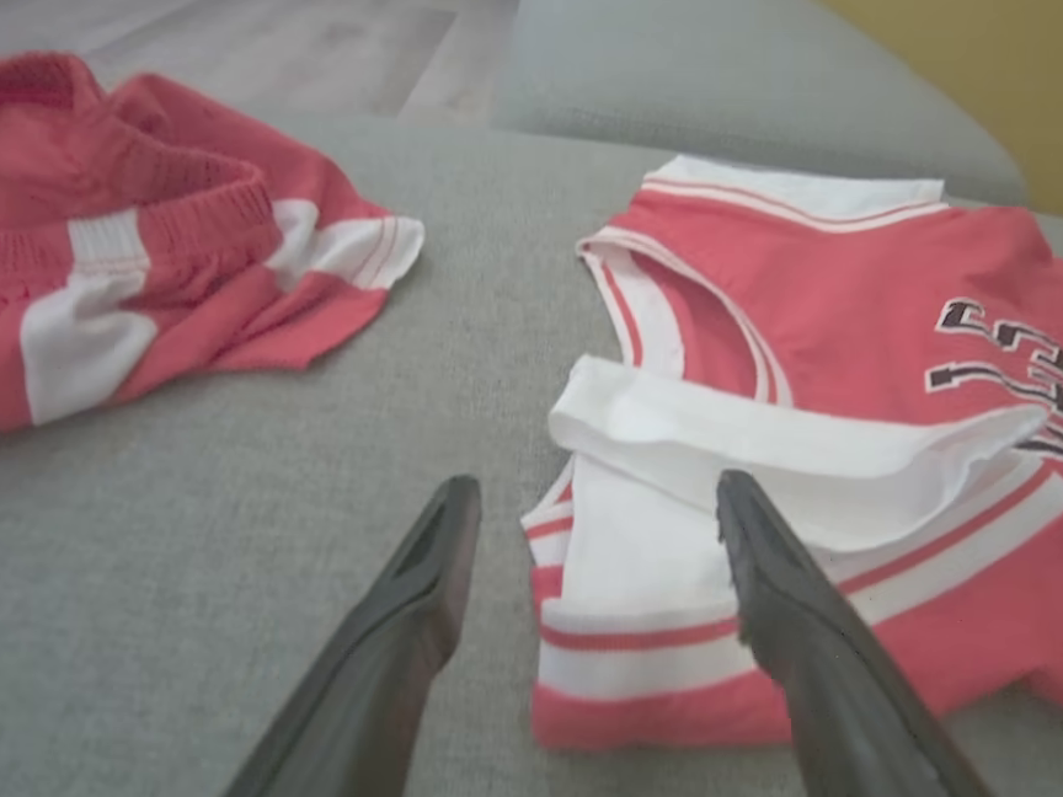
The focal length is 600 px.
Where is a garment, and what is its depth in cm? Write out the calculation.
Position in the image: (83, 242)
Edge pixels: (76, 60), (122, 400)
Apparent size = √((122 − 76)² + (400 − 60)²) = 343 px
Actual size ≈ 9.5 cm
Distance from the camera = focal length × actual size / apparent size = 600 × 9.5 / 343 = 16.6 cm
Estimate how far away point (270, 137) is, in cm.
21.5
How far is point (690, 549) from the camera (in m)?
0.148
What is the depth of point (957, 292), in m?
0.251
